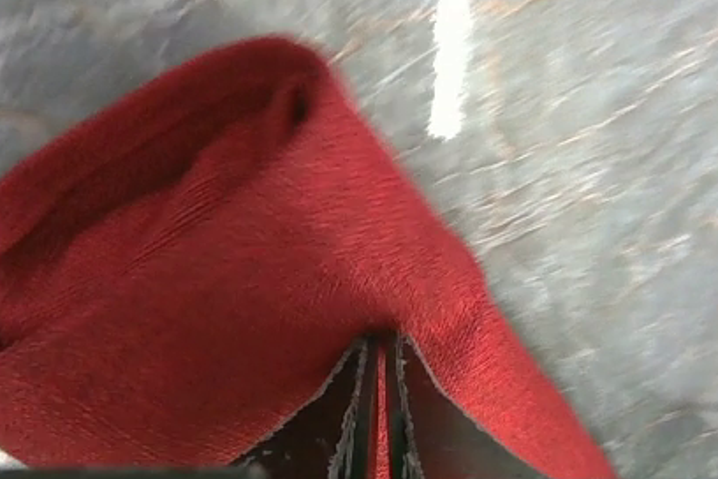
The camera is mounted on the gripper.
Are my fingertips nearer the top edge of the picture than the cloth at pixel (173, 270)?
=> No.
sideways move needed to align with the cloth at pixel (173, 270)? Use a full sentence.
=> Compared with the fingertips, the cloth at pixel (173, 270) sits off to the side by 3.7 centimeters left.
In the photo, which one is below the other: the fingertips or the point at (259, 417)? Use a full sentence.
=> The point at (259, 417) appears below the fingertips in the photo.
